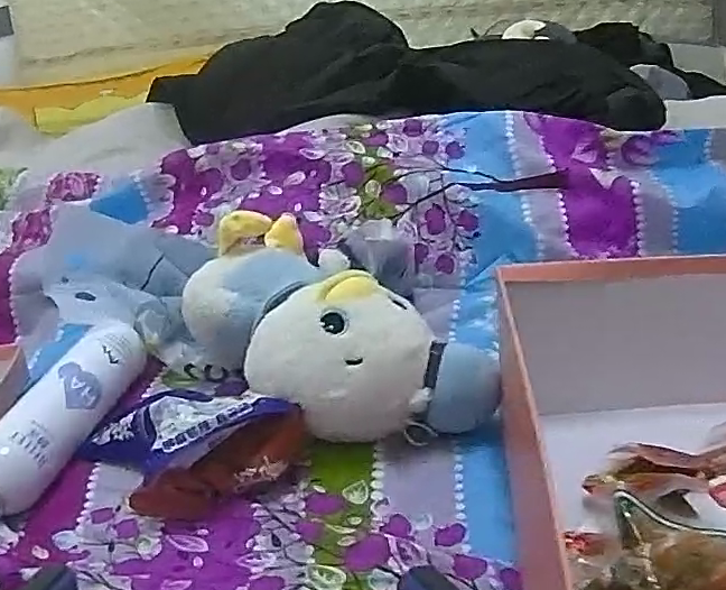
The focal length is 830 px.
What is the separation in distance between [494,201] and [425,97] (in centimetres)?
25.6

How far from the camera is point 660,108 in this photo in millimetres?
1086

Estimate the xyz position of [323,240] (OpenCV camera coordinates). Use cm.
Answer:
(-3.8, -5.3, 80.1)

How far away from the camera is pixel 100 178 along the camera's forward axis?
3.242 ft

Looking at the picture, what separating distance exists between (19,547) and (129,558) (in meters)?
0.080

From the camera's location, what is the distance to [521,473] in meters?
0.437

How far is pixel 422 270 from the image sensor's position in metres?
0.812

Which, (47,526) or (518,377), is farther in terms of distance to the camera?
(47,526)

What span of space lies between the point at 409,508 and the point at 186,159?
505 mm

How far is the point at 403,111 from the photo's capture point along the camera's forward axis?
3.469 ft

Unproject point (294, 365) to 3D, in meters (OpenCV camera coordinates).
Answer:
(-0.046, 0.046, 0.553)

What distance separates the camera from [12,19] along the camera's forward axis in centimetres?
202.6

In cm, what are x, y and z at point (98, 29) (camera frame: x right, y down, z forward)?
(-67.1, -71.0, 203.1)

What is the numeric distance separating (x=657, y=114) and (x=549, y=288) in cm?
61.7

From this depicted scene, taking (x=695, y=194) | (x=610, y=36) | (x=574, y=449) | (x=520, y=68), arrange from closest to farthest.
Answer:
1. (x=574, y=449)
2. (x=695, y=194)
3. (x=520, y=68)
4. (x=610, y=36)

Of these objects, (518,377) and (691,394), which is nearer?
(518,377)

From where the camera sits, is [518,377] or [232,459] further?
[232,459]

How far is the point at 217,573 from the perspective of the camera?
466mm

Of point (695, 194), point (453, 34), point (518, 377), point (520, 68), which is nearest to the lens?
point (518, 377)

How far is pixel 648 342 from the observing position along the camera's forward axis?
58.7 cm

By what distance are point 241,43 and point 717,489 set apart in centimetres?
99.7

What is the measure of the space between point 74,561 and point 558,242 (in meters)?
0.556

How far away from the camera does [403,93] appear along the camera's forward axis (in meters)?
1.052
